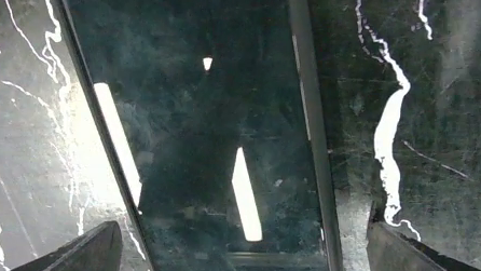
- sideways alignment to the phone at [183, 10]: left by 2 centimeters
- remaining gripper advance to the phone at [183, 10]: 4 centimeters
